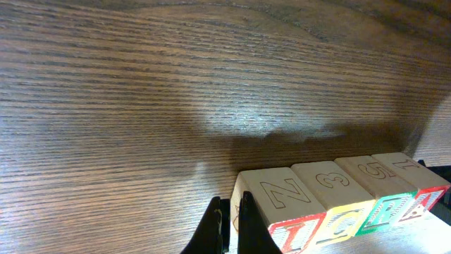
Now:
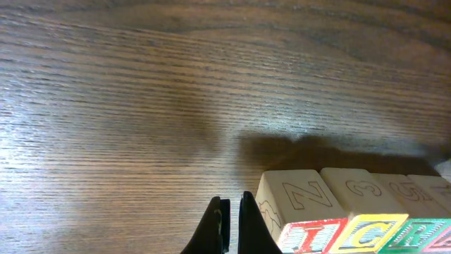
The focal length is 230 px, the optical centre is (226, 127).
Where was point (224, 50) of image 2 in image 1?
[179, 31]
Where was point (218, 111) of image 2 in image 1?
[179, 102]
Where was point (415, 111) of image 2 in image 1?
[374, 91]
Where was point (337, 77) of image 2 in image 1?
[301, 59]
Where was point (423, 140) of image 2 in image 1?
[382, 120]
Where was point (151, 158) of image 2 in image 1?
[105, 164]
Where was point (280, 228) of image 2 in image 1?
hidden
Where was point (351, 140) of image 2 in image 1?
[319, 124]
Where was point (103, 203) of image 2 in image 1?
[49, 226]
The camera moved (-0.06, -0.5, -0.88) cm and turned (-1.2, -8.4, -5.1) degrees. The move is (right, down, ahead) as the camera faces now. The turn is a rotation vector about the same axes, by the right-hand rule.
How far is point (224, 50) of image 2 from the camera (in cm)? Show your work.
Match in image 1: (179, 31)
Lens distortion: small
Without the rotation = (179, 31) rotated by (1.2, 8.4, 5.1) degrees = (222, 25)
Shift in y = 25 − 50 = -25 px
Pixels from centre = 25 − 127 = -102 px
Depth = (focal length × move down − pixels from centre × move ahead) ÷ shift = (230 × (-0.5) − (-102) × (-0.88)) ÷ (-25) = (-115 − 89.76) ÷ (-25) = -204.76 ÷ (-25) = 8.2 cm
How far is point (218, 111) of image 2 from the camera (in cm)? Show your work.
Match in image 1: (179, 102)
Lens distortion: small
Without the rotation = (179, 102) rotated by (1.2, 8.4, 5.1) degrees = (216, 95)
Shift in y = 95 − 111 = -16 px
Pixels from centre = 95 − 127 = -32 px
Depth = (focal length × move down − pixels from centre × move ahead) ÷ shift = (230 × (-0.5) − (-32) × (-0.88)) ÷ (-16) = (-115 − 28.16) ÷ (-16) = -143.16 ÷ (-16) = 8.9 cm
